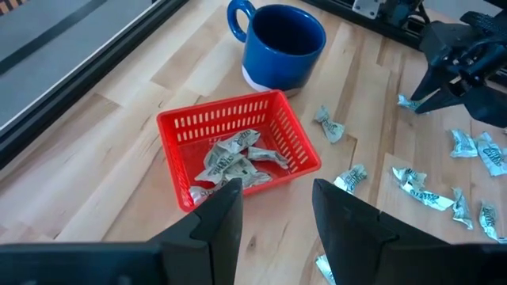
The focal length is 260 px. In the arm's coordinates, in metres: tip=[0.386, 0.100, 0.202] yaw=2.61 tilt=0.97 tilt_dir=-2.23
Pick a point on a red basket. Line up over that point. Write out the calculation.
Red basket: at (198, 125)
Where the gripper would land: (232, 267)
Offset right in the image ≈ -0.053 m
Offset up in the image ≈ 0.147 m
Image right, in the arm's axes = (cos(yaw), sin(yaw)) = (cos(2.61), sin(2.61)) = (-0.862, 0.507)
Image up, in the arm's axes = (-sin(yaw), cos(yaw)) = (-0.507, -0.862)
Move = offset right * image right + offset up * image up = -0.053 * (-0.862, 0.507) + 0.147 * (-0.507, -0.862) = (-0.029, -0.154) m
Target = tip + move = (0.386, 0.100) + (-0.029, -0.154) = (0.357, -0.054) m
Length of the move = sqrt((-0.029)^2 + (-0.154)^2) = 0.157 m
Lined up before moving (within 0.02 m)? 0.157 >= 0.02, so no
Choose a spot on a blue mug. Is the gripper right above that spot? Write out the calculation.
Blue mug: at (283, 38)
Where the gripper would land: (232, 267)
Offset right in the image ≈ 0.055 m
Offset up in the image ≈ 0.311 m
Image right, in the arm's axes = (cos(yaw), sin(yaw)) = (cos(2.61), sin(2.61)) = (-0.862, 0.507)
Image up, in the arm's axes = (-sin(yaw), cos(yaw)) = (-0.507, -0.862)
Move = offset right * image right + offset up * image up = 0.055 * (-0.862, 0.507) + 0.311 * (-0.507, -0.862) = (-0.205, -0.240) m
Target = tip + move = (0.386, 0.100) + (-0.205, -0.240) = (0.181, -0.140) m
Length of the move = sqrt((-0.205)^2 + (-0.240)^2) = 0.316 m
Lined up (within 0.02 m)? 0.316 >= 0.02, so no
